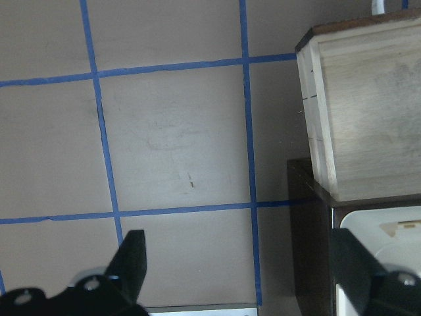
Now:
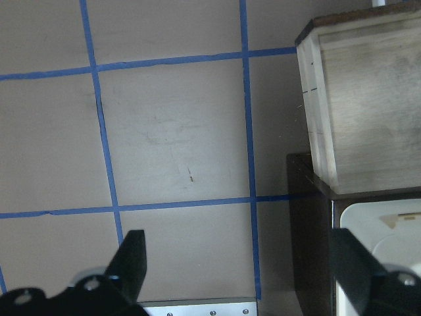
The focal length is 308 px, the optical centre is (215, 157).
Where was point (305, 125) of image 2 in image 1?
[305, 131]
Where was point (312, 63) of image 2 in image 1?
[311, 70]
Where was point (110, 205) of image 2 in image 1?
[111, 210]
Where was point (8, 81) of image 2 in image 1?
[10, 87]
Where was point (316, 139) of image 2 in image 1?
[316, 145]
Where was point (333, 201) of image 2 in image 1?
[333, 208]
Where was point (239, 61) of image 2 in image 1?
[239, 67]
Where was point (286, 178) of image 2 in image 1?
[286, 184]
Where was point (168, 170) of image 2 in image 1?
[169, 176]
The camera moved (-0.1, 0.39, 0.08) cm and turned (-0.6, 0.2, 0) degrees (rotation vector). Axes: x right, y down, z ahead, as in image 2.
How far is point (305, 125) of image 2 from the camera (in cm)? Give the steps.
Same point in image 1: (305, 131)
Lens distortion: small
With the camera's turn undone = (305, 131) rotated by (0.6, -0.2, 0) degrees = (304, 128)
Disparity in y = 128 − 125 = 3 px, too small to triangulate
Estimated depth ≈ 49.8 cm
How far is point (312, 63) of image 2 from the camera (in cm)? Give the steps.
Same point in image 1: (311, 70)
Lens distortion: small
With the camera's turn undone = (311, 70) rotated by (0.6, -0.2, 0) degrees = (310, 67)
Disparity in y = 67 − 63 = 4 px, too small to triangulate
Estimated depth ≈ 32.8 cm
